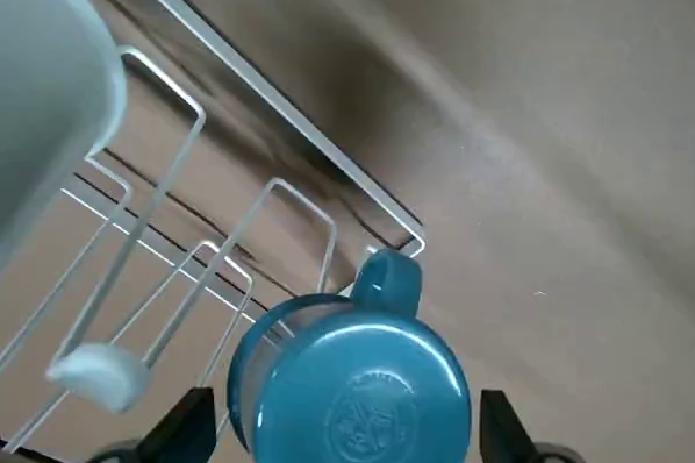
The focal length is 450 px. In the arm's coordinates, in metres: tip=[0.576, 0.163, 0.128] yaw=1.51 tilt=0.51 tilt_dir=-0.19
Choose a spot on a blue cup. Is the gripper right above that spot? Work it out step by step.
Blue cup: at (350, 398)
Going straight down, the gripper lands at: (378, 206)
Error right in the image ≈ 0.003 m
Error up in the image ≈ 0.027 m (measured in the arm's xy plane; from this camera angle, the point appears below the landing spot)
Image right, in the arm's axes = (cos(yaw), sin(yaw)) = (cos(1.51), sin(1.51)) = (0.061, 0.998)
Image up, in the arm's axes = (-sin(yaw), cos(yaw)) = (-0.998, 0.061)
Move = error right × image right + error up × image up = 0.003 × (0.061, 0.998) + 0.027 × (-0.998, 0.061) = (-0.027, 0.005) m
Target = tip + move = (0.576, 0.163) + (-0.027, 0.005) = (0.549, 0.168) m
Length of the move = √((-0.027)² + 0.005²) = 0.027 m
Lined up (within 0.02 m)? 0.027 ≥ 0.02, so no
